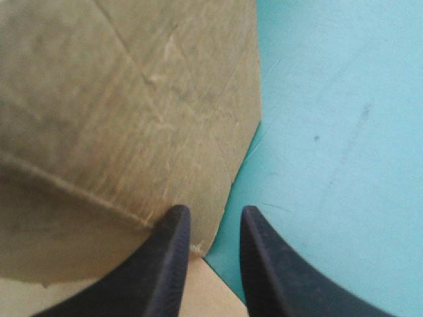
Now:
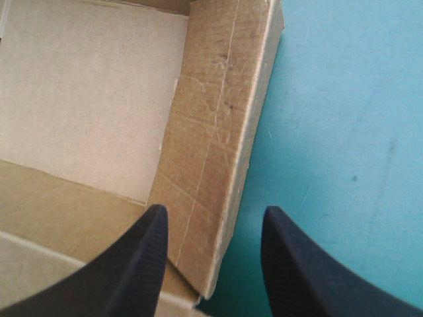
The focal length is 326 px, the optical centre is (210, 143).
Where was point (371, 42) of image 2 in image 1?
[359, 10]
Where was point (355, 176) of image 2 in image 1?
[317, 136]
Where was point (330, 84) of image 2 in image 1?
[309, 41]
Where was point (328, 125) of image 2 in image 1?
[299, 79]
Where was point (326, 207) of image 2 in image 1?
[277, 164]
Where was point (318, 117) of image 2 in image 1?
[290, 70]
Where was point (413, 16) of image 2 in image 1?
out of view
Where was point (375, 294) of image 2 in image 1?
on the gripper
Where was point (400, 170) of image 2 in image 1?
[371, 138]
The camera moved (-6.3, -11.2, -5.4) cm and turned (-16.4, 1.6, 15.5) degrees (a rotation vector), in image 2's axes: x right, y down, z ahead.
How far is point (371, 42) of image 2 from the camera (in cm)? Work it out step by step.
In image 1: (359, 10)
Lens distortion: small
Without the rotation = (359, 10) rotated by (16.4, -1.6, -15.5) degrees = (315, -158)
Parallax in y = -158 − 42 = -200 px
Pixels from centre = -158 − 143 = -301 px
Depth = (focal length × move down − pixels from centre × move ahead) / parallax = (326 × (-11.2) − (-301) × (-5.4)) / (-200) = (-3651.2 − 1625.4) / (-200) = -5276.6 / (-200) = 26.4 cm
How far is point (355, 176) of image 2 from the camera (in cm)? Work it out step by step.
In image 1: (317, 136)
Lens distortion: small
Without the rotation = (317, 136) rotated by (16.4, -1.6, -15.5) degrees = (294, 12)
Parallax in y = 12 − 176 = -164 px
Pixels from centre = 12 − 143 = -131 px
Depth = (focal length × move down − pixels from centre × move ahead) / parallax = (326 × (-11.2) − (-131) × (-5.4)) / (-164) = (-3651.2 − 707.4) / (-164) = -4358.6 / (-164) = 26.6 cm
